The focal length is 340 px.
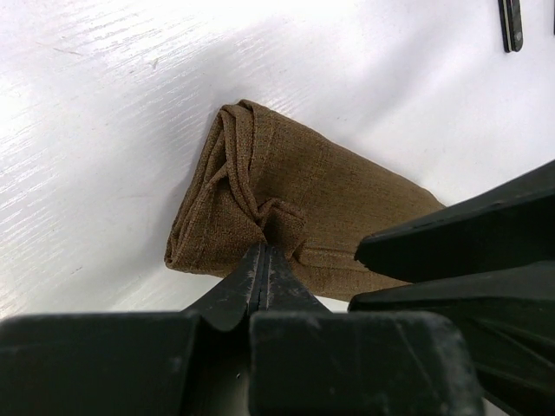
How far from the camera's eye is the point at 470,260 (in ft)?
0.38

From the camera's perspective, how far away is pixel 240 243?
148 millimetres

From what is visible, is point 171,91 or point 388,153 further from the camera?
point 388,153

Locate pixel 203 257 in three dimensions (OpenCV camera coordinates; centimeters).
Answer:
(-3.3, 1.9, 14.5)

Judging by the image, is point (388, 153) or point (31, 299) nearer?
point (31, 299)

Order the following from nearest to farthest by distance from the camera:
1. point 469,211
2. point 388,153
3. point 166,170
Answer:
point 469,211, point 166,170, point 388,153

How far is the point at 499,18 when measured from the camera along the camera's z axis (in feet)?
0.84

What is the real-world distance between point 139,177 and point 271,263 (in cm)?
7.5

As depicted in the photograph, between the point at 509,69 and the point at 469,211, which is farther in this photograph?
the point at 509,69

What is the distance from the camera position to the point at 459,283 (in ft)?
0.29

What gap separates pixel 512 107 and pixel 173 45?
304mm

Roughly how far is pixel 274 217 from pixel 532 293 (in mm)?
101

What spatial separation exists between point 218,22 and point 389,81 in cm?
11.5

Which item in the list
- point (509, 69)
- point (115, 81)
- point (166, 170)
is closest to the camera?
point (115, 81)

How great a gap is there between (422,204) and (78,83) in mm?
220

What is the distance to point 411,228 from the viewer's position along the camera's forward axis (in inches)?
4.65

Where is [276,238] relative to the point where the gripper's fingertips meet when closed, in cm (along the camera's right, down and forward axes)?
(0.4, -0.4, 1.0)

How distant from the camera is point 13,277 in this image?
0.13m

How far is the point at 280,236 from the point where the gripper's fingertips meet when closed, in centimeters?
1.2

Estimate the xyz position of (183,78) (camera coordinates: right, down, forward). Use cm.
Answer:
(-4.2, -5.9, 14.7)

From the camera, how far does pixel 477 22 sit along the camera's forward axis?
0.796 ft

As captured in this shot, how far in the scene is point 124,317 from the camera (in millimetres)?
34

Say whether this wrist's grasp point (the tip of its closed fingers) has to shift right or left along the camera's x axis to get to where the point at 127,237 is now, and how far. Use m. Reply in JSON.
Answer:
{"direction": "left", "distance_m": 0.064}

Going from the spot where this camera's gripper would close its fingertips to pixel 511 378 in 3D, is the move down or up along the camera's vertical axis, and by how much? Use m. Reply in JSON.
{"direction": "down", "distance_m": 0.031}

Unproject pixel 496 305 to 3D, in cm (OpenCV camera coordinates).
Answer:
(5.2, 2.2, 8.1)

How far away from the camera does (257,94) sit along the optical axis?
16.7 centimetres

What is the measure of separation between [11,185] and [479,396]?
15.4cm
